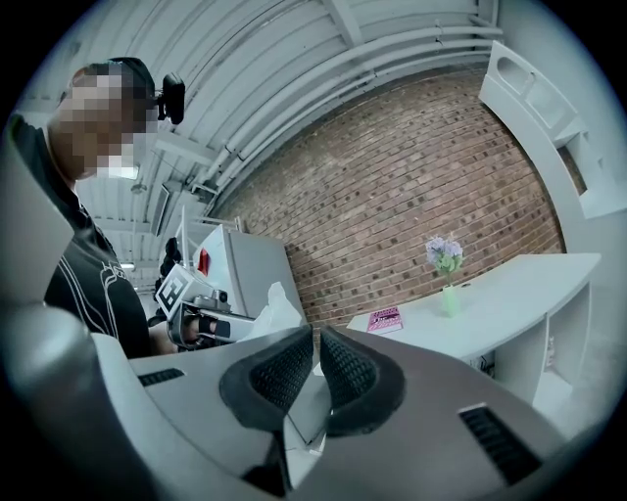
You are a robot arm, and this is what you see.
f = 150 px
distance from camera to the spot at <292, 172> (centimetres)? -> 139.3 cm from the camera.
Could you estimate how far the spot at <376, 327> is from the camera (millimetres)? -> Somewhere near 639 mm.
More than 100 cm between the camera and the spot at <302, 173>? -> yes
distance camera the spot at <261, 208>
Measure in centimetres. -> That's 157.3 cm.
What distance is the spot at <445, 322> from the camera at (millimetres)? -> Estimated at 445 mm.
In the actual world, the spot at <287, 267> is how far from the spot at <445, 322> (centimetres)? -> approx 109.7 cm
